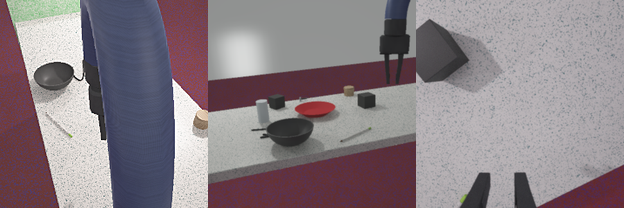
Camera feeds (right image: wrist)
The in-plane displacement between the gripper axis and the cube at (432, 52) amounts to 8.5 centimetres left and 11.4 centimetres up.
The approach-axis offset between the TCP and the cube at (432, 52) is 7.3 centimetres.
